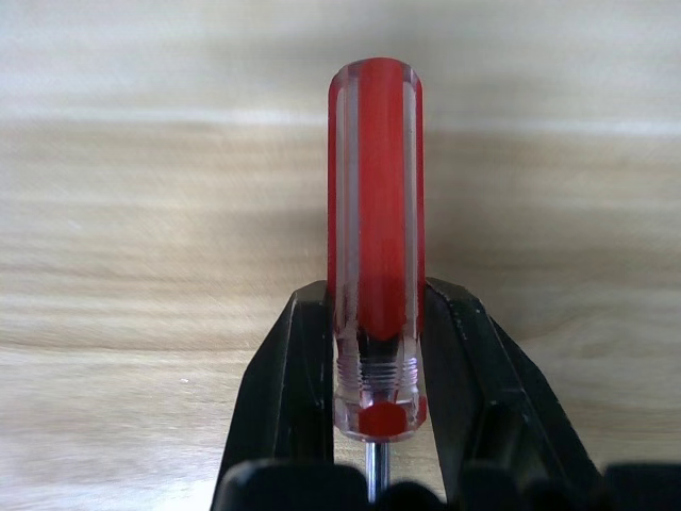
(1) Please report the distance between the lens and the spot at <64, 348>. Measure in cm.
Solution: 13.7 cm.
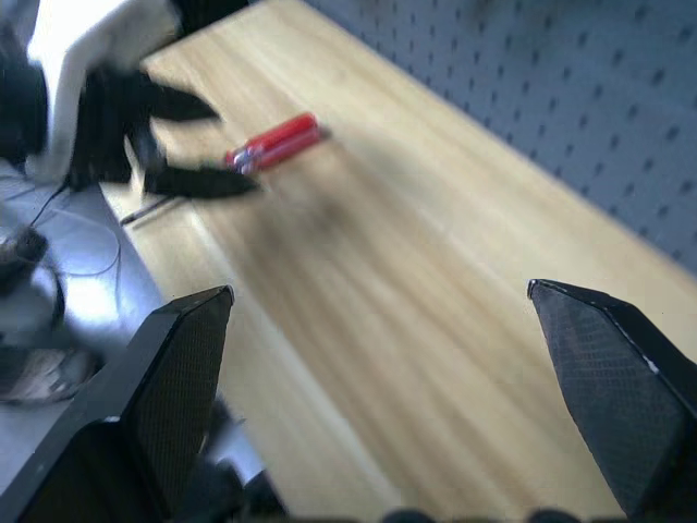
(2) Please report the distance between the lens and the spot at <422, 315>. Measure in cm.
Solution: 28.4 cm.
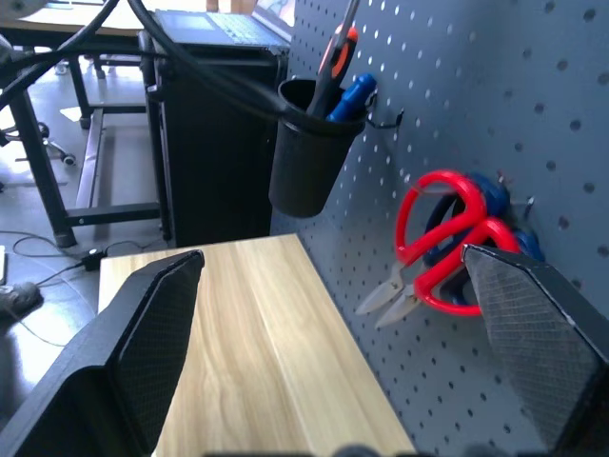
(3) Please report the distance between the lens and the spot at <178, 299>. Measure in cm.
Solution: 8.6 cm.
